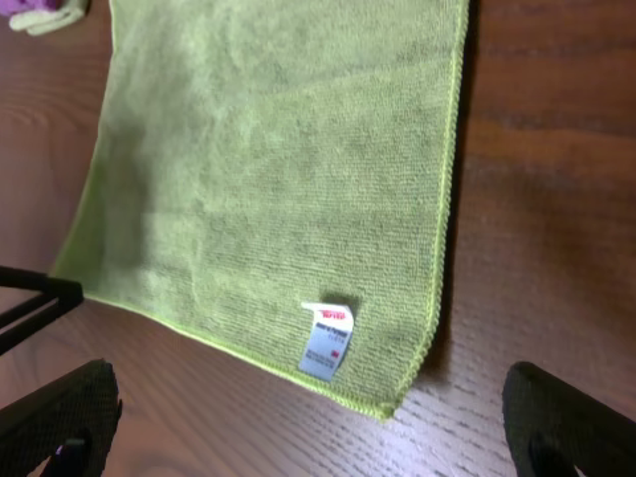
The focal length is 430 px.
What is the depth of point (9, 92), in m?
0.545
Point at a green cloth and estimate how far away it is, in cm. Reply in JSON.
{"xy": [264, 204], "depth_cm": 22.5}
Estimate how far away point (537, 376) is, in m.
0.084
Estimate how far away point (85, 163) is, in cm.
37.4
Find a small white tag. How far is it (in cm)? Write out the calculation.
Location: (331, 329)
Edges: (324, 380), (328, 305)
Size in pixels = √((328 − 324)² + (380 − 305)²) = 75 px
Physical size ≈ 3.2 cm
Distance from the camera = focal length × physical size / size in pixels = 430 × 3.2 / 75 = 18.3 cm
